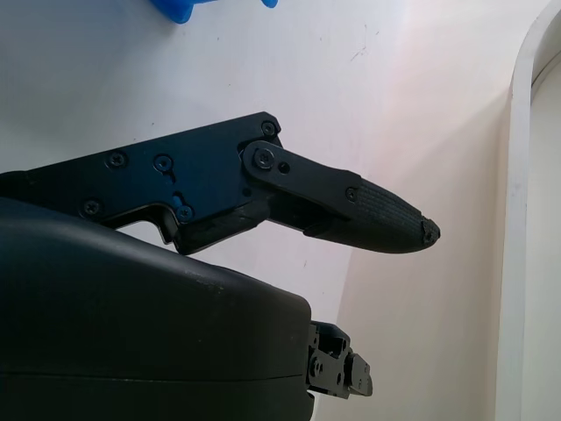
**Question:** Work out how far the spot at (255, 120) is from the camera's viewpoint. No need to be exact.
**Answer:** 0.09 m from the camera.

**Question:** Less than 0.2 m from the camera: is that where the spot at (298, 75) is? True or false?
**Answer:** false

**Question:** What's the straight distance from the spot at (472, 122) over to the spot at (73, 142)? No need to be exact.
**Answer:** It's about 1.01 m.

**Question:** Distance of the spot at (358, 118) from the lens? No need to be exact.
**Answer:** Roughly 0.60 m from the viewpoint.

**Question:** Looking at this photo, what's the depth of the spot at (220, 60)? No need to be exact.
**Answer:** It's roughly 0.27 m from the lens.

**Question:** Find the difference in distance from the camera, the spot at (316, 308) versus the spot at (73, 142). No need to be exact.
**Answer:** Close to 0.32 m.

